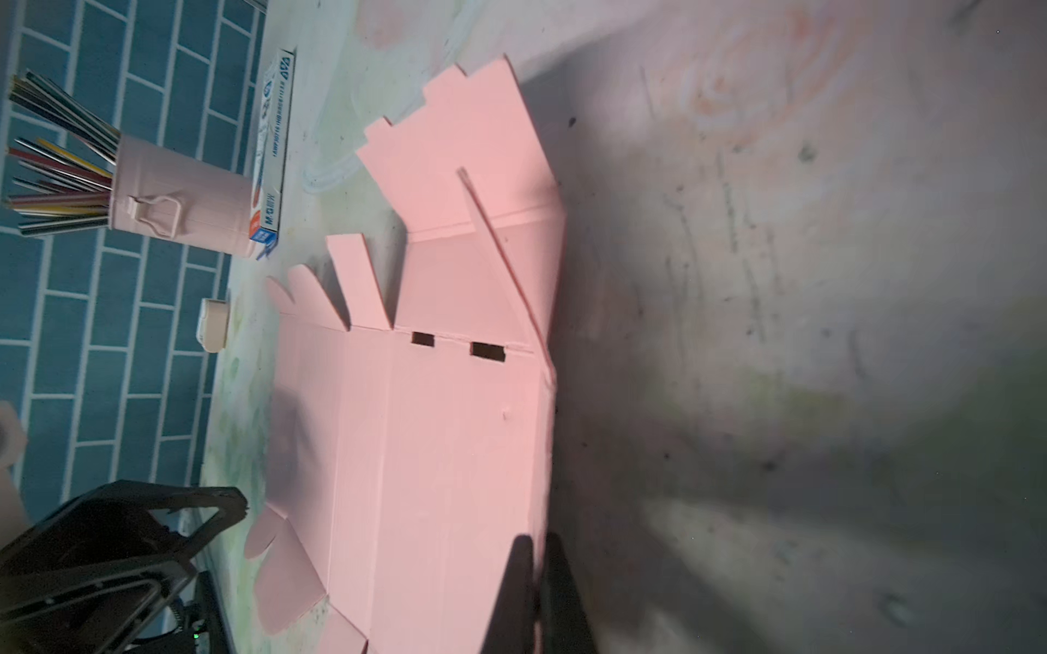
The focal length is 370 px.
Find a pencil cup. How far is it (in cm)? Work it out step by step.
Position in the image: (180, 200)
Endpoints: (176, 241), (194, 158)
Size in pixels = sqrt((194 - 176)**2 + (241 - 158)**2) = 85 px
True size ~ 8.7 cm
Distance from the camera = focal length * true size / size in pixels = 370 * 8.7 / 85 = 37.9 cm
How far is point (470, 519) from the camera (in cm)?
12.8
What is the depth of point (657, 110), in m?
0.108
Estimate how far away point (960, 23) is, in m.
0.070
